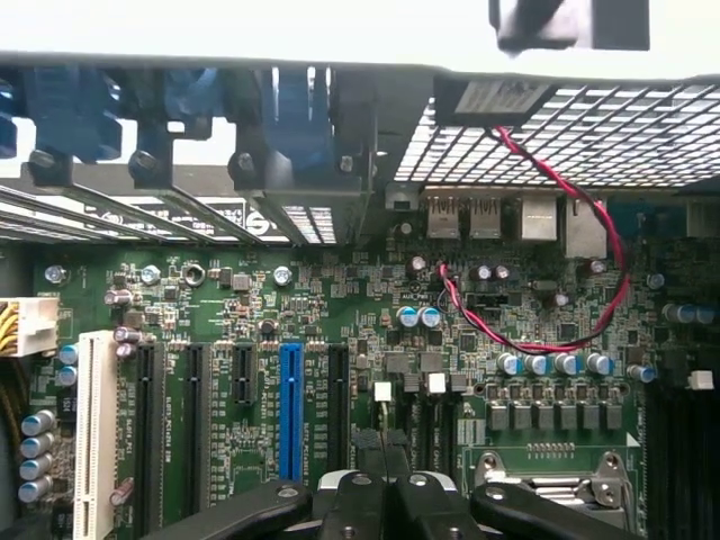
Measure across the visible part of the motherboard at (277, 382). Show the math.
Actual span ≈ 27.7 cm
Edges: (32, 384), (652, 379)
Span in the image = √((652 − 32)² + (384 − 379)²) = 620 px
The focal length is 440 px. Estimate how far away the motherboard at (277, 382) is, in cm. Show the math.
Distance = focal length × actual span ÷ span in the image = 440 × 27.7 ÷ 620 = 19.7 cm
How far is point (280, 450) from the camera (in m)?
0.19
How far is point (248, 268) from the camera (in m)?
0.20
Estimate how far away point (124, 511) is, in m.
0.19
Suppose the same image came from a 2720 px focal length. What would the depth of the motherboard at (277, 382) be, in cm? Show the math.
Distance = focal length × actual span ÷ span in the image = 2720 × 27.7 ÷ 620 = 121.5 cm
